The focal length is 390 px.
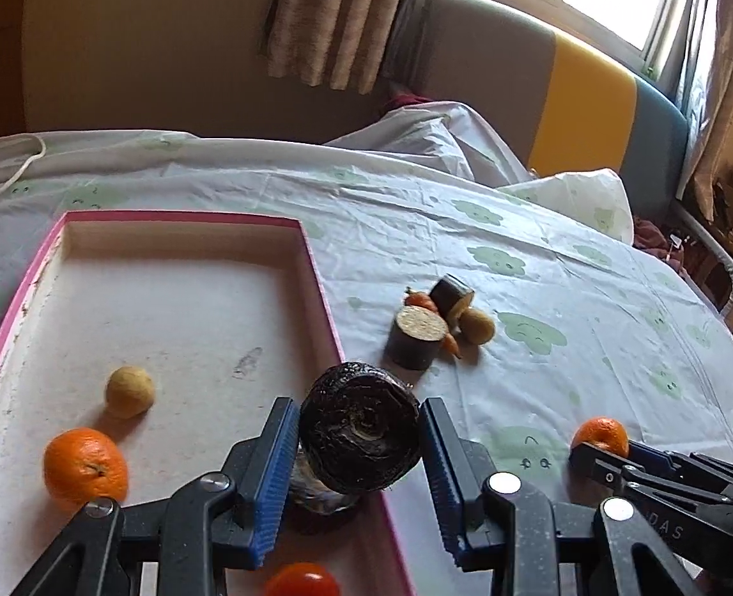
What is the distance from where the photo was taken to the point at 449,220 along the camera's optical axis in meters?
0.41

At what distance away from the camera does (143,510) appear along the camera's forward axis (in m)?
0.07

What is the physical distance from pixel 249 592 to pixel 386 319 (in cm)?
19.9

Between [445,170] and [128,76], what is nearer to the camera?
[445,170]

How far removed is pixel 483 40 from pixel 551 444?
41.32 inches

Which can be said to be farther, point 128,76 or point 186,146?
point 128,76

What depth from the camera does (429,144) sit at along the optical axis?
0.67 m

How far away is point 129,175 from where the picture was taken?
12.95 inches

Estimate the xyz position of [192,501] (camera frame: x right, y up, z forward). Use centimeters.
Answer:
(-3.6, -4.2, 6.8)

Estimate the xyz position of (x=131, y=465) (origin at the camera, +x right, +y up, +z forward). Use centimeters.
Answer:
(-11.0, -7.8, 14.8)

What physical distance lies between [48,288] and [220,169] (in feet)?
0.72

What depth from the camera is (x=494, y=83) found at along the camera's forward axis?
36.87 inches

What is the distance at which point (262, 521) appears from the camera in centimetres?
7.0

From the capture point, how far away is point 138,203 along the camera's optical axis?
29.9cm

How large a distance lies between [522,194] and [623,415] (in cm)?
50.3

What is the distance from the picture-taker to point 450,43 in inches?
34.49

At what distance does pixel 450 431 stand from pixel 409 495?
10.5cm

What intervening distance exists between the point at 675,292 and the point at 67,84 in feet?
6.09

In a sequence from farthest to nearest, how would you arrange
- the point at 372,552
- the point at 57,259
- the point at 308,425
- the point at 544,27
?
1. the point at 544,27
2. the point at 57,259
3. the point at 372,552
4. the point at 308,425

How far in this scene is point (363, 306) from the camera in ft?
0.93

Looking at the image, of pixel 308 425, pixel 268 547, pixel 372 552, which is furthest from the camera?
pixel 372 552

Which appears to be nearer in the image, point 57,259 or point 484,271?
point 57,259

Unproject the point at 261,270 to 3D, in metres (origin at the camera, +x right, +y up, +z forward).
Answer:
(-0.075, 0.020, 0.276)
